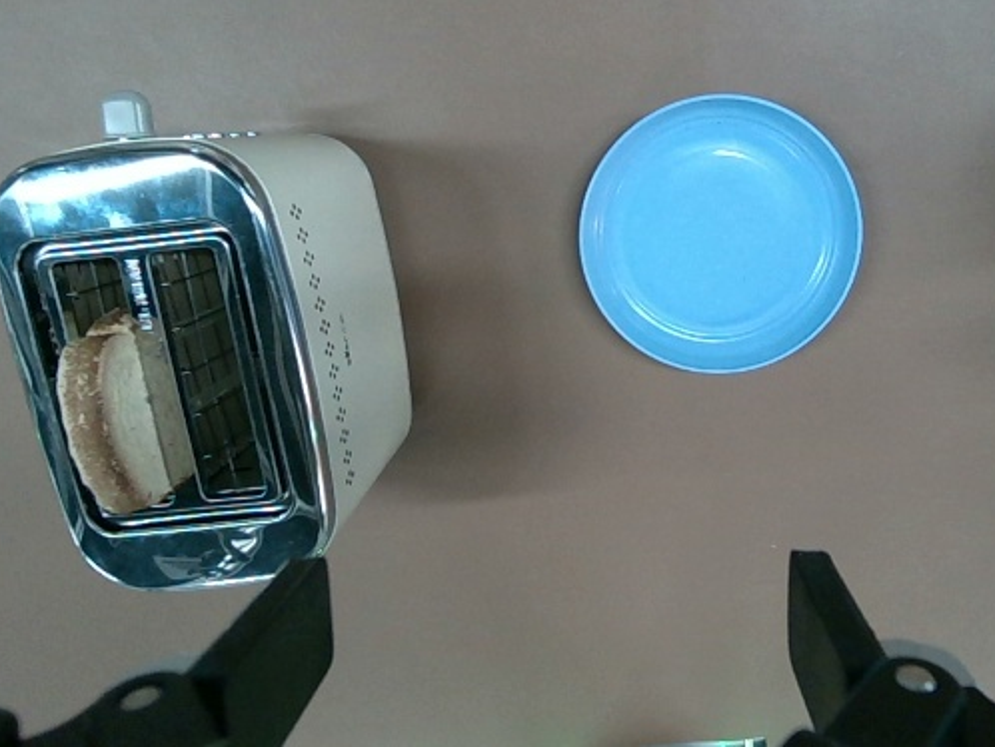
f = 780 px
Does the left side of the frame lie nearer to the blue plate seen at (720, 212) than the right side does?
No.
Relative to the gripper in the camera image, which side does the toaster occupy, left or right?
Left.
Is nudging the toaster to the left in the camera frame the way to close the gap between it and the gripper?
No.
